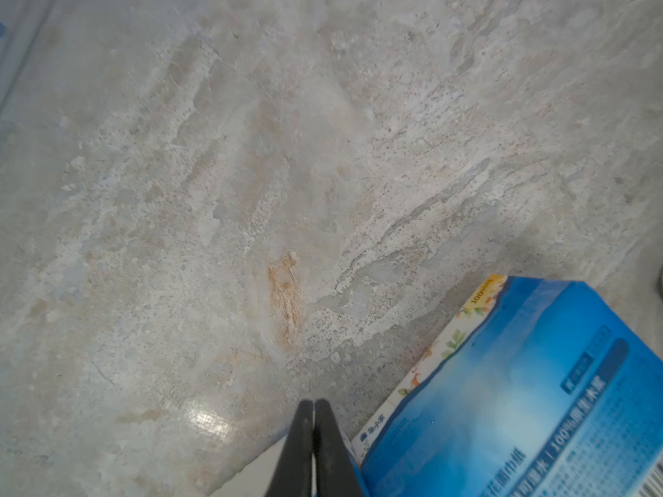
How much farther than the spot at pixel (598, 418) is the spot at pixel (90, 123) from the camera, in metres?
Around 0.049 m
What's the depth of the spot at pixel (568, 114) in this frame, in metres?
Around 0.205 m
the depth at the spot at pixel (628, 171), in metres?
Around 0.208 m
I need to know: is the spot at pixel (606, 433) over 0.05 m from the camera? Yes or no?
Yes
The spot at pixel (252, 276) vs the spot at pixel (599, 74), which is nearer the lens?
The spot at pixel (252, 276)
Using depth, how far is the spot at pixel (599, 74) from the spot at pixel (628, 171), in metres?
Around 0.067 m
